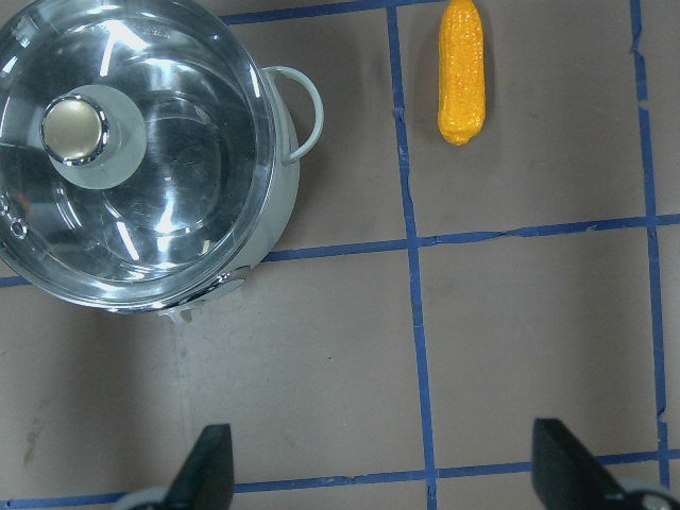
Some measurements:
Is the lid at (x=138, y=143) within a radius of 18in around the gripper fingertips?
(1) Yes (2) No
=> 1
